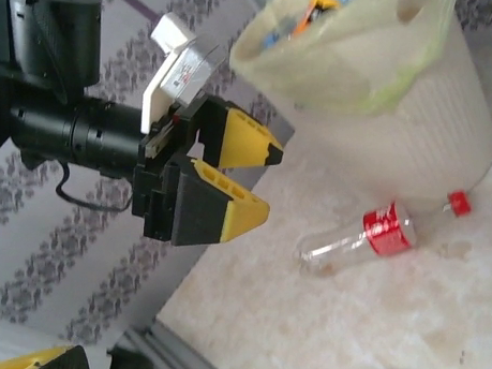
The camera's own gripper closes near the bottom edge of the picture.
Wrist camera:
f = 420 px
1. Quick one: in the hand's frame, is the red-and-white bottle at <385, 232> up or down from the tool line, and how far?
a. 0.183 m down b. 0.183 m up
a.
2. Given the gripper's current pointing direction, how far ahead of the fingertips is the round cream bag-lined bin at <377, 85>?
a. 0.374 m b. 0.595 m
a.
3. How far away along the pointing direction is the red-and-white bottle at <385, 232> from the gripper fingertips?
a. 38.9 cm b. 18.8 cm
a.
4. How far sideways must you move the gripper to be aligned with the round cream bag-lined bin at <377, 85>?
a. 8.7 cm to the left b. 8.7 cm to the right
b.
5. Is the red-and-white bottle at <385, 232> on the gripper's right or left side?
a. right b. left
a.
